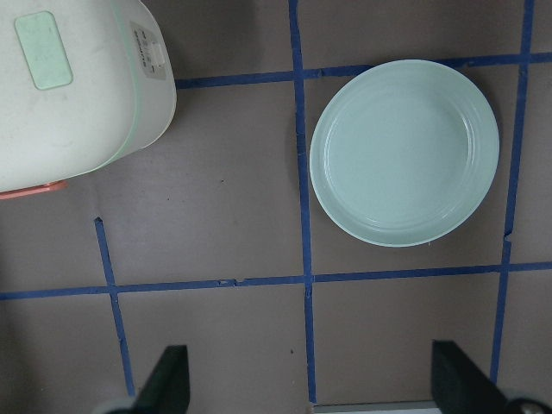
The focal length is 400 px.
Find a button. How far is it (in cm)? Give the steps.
Position in the image: (42, 37)
Opposite edges: (24, 57), (62, 44)
Apparent span = √((62 - 24)² + (57 - 44)²) = 40 px
Physical span ≈ 2.5 cm
Depth = focal length · physical span / apparent span = 400 · 2.5 / 40 = 25.0 cm
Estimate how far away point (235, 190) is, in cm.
46.0
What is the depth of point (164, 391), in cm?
11.6
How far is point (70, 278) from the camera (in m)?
0.497
